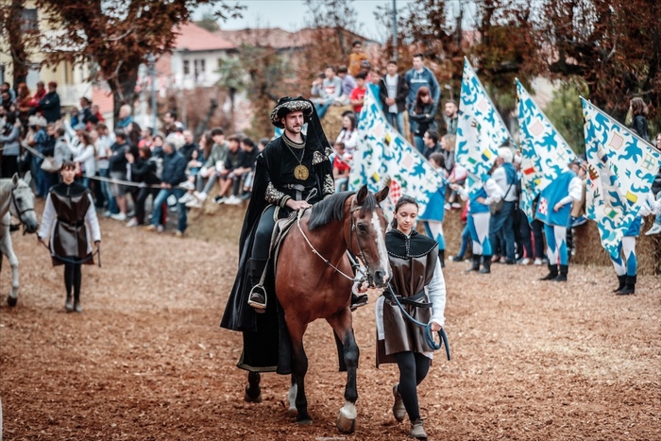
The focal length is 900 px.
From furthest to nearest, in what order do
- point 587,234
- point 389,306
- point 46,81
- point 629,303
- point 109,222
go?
point 46,81
point 109,222
point 587,234
point 629,303
point 389,306

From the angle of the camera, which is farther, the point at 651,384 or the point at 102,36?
the point at 102,36

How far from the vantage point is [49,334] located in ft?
42.8

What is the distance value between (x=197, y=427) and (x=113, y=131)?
17073mm

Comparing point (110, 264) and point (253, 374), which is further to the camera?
point (110, 264)

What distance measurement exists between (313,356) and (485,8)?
35.1 ft

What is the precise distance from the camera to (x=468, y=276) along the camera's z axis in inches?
592

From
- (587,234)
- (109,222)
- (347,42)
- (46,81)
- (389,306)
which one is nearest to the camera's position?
(389,306)

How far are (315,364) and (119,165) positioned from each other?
13417 millimetres

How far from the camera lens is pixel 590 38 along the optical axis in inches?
636

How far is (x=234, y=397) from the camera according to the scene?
9641 millimetres

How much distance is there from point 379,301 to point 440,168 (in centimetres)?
846

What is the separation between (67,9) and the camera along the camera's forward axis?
1249 centimetres

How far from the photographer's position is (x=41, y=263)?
19250 mm

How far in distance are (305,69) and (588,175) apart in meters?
18.9

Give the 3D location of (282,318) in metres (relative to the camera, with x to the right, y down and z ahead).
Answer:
(-0.45, 0.92, 8.45)

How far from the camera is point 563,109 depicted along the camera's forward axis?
106ft

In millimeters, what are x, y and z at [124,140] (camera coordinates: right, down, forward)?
(-5300, -2062, 23078)

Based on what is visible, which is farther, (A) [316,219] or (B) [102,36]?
(B) [102,36]

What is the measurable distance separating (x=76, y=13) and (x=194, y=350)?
16.8 feet

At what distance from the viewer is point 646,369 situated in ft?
31.0

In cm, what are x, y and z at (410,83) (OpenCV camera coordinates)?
(162, -278, 1825)

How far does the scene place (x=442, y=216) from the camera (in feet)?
49.9
